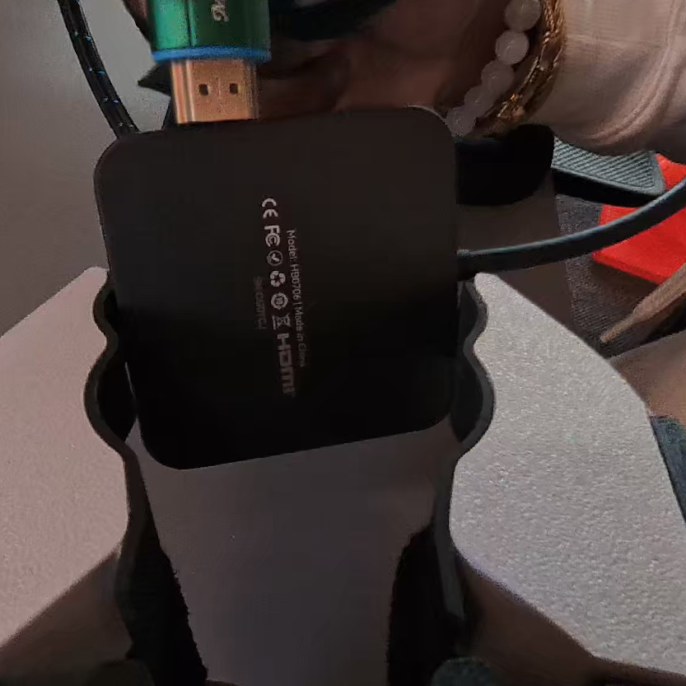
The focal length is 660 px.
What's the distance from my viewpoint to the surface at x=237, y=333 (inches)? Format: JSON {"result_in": 4.6}
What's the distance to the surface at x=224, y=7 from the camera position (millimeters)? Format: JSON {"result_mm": 99}
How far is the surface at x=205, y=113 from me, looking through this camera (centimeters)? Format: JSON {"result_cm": 10.5}
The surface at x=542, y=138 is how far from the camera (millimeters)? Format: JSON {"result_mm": 287}
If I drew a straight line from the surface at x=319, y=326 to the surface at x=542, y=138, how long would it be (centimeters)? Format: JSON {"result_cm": 20.8}
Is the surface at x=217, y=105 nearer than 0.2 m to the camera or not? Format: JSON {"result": true}
